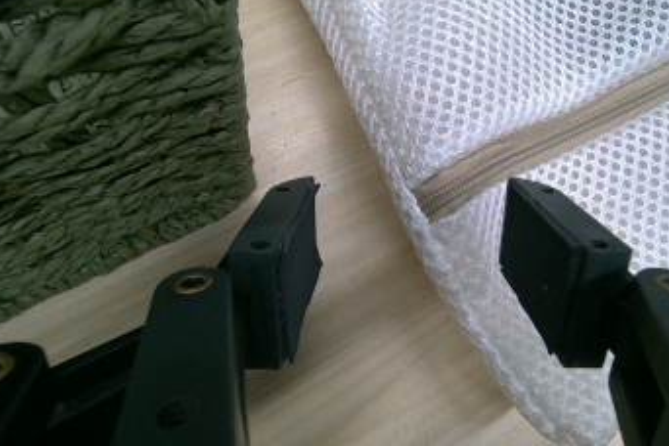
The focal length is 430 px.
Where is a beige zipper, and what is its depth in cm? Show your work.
Location: (593, 114)
Endpoints: (604, 93), (620, 124)
Apparent size = √((620 - 604)² + (124 - 93)²) = 35 px
Actual size ≈ 1.4 cm
Depth = focal length × actual size / apparent size = 430 × 1.4 / 35 = 17.2 cm
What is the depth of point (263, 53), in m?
0.15
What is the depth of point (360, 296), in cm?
13.6
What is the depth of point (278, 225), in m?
0.08
